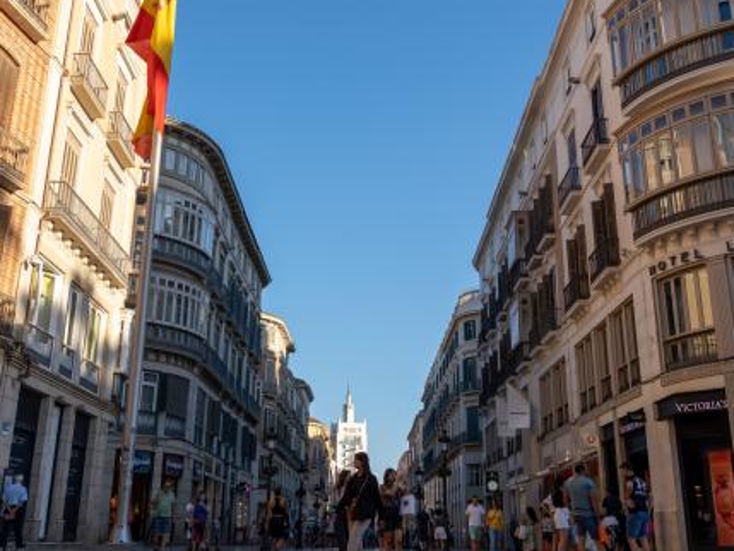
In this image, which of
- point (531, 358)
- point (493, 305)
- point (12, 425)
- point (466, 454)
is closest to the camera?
point (12, 425)

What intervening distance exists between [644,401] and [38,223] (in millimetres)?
16533

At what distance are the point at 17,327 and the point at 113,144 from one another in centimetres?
853

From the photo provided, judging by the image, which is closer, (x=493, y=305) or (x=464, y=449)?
(x=493, y=305)

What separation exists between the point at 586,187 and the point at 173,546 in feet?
66.0

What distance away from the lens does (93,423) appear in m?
25.3

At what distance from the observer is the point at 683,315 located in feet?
65.9

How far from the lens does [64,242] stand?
22427 mm

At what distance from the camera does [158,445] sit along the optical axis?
34500 mm

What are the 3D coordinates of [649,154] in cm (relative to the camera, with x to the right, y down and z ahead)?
(761, -325, 2161)

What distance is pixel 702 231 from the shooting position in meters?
19.6

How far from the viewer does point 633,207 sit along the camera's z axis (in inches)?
854

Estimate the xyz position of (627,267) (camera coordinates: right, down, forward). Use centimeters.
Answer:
(740, -21, 2275)

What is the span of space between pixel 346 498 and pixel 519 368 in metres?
26.2

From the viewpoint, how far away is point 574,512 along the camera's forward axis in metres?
14.6

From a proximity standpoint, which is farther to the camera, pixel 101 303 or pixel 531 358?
pixel 531 358

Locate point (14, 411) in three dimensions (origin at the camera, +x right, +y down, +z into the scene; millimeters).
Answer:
(-8624, 3330, 19308)

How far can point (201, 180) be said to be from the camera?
131 ft

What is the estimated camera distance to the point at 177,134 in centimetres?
3859

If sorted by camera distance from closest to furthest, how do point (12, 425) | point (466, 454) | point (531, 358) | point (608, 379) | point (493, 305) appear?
point (12, 425), point (608, 379), point (531, 358), point (493, 305), point (466, 454)

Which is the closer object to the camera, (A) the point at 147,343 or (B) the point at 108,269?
(B) the point at 108,269

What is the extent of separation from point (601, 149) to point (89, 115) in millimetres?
15621

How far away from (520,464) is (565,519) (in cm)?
1914
